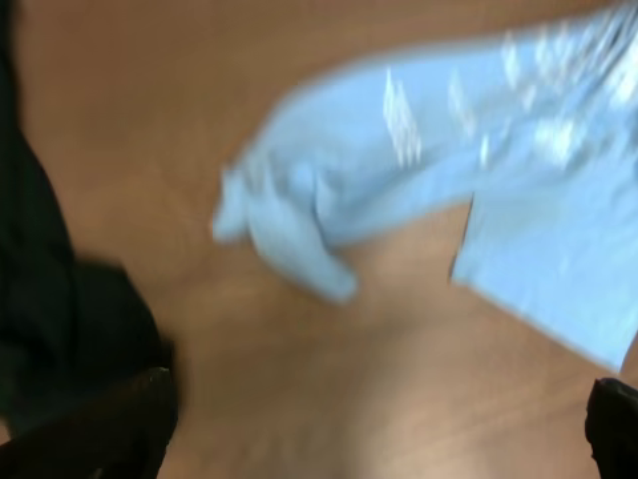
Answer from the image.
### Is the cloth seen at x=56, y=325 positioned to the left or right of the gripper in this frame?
Left.

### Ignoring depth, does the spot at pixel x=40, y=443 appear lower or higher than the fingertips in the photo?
Lower.

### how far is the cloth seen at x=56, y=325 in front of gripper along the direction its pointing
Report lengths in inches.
About 10 inches.

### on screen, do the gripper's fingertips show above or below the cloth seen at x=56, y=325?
Below.

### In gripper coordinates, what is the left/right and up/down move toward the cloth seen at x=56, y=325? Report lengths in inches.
Left by 12 inches; down by 7 inches.

